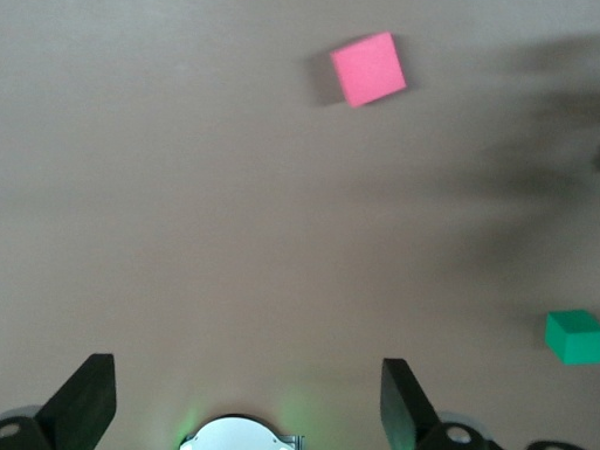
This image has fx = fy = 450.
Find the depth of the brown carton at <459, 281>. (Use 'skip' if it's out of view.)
skip
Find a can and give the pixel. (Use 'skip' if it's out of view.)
skip
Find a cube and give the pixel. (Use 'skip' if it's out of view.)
<367, 67>
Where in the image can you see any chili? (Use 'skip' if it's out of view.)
skip
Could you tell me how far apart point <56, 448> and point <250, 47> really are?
~47.7 cm
